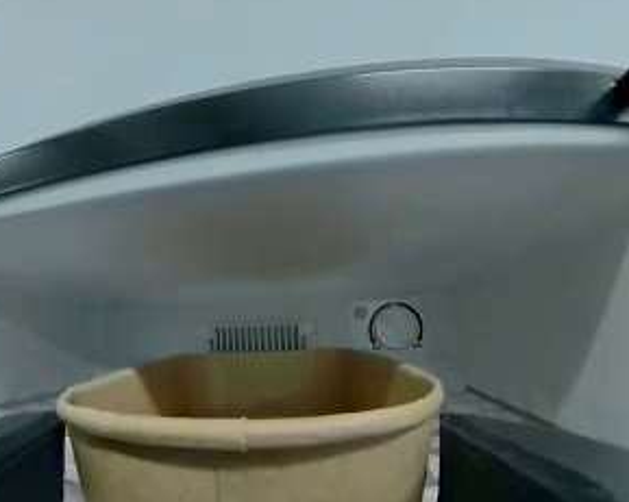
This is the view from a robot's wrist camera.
Work out how far pixel <81, 251> is from the camera's viewpoint. No need to be exact. Spell it out. Answer: Thirteen centimetres.
hey which is further back, the open-topped container at <253, 466> or pixel <471, 157> Answer: Pixel <471, 157>.
Need to know the nearer one: pixel <279, 327> or pixel <144, 68>. Answer: Pixel <279, 327>.
Camera-wise, pixel <166, 348> or pixel <484, 116>, which is closer? Answer: Pixel <484, 116>.
How much distance separates the camera from pixel <371, 296>? No need to be exact. Spell it out. Answer: Twenty-eight centimetres.
How far do you reckon the open-topped container at <253, 466> is from pixel <484, 116>? No need to be exact. Spell it out. Answer: Eleven centimetres.
